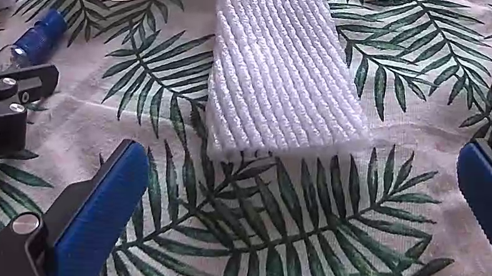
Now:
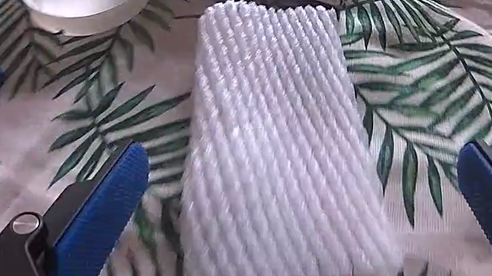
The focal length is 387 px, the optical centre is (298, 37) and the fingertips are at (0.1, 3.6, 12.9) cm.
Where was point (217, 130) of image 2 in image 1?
[234, 47]
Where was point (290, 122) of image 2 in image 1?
[286, 43]
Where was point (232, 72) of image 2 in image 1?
[243, 12]
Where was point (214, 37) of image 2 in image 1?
out of view
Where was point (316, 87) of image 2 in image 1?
[305, 21]
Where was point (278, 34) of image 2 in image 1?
out of view
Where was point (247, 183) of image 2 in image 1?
[256, 81]
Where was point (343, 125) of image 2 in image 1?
[326, 46]
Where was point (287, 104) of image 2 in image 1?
[284, 32]
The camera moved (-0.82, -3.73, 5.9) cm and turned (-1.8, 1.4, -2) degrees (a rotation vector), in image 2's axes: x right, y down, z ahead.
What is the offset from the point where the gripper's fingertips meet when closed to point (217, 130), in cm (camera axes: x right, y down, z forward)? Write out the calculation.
Match in image 1: (234, 47)
Lens distortion: small
Corrected for the turn = (234, 47) rotated by (1.8, -1.4, 2) degrees = (224, 32)
Shift in y = 32 - 130 = -98 px
Pixels from centre = 32 - 37 = -5 px
Depth = (focal length * move down - pixels from centre * move ahead) / shift = (387 * (-3.73) - (-5) * 5.9) / (-98) = (-1443.51 - (-29.5)) / (-98) = -1414.01 / (-98) = 14.4 cm
Right of the camera: about -3.1 cm
Down from the camera: about 3.6 cm
From the fingertips = (right, down, depth) - fingertips = (-3.1, 3.6, 14.4) - (0.1, 3.6, 12.9) = (-3.2, 0.0, 1.5) cm
Between the fingers? maybe
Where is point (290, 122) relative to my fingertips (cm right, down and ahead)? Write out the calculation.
Match in image 1: (286, 43)
Lens distortion: small
Corrected for the turn = (286, 43) rotated by (1.8, -1.4, 2) degrees = (277, 30)
Shift in y = 30 - 122 = -92 px
Pixels from centre = 30 - 37 = -7 px
Depth = (focal length * move down - pixels from centre * move ahead) / shift = (387 * (-3.73) - (-7) * 5.9) / (-92) = (-1443.51 - (-41.3)) / (-92) = -1402.21 / (-92) = 15.2 cm
Right of the camera = (x - centre x) * depth / focal length = (290 - 298) * 15.2 / 387 = -0.3 cm
Down from the camera = (y - centre y) * depth / focal length = (122 - 37) * 15.2 / 387 = 3.3 cm
From the fingertips = (right, down, depth) - fingertips = (-0.3, 3.3, 15.2) - (0.1, 3.6, 12.9) = (-0.4, -0.3, 2.3) cm
Between the fingers? no
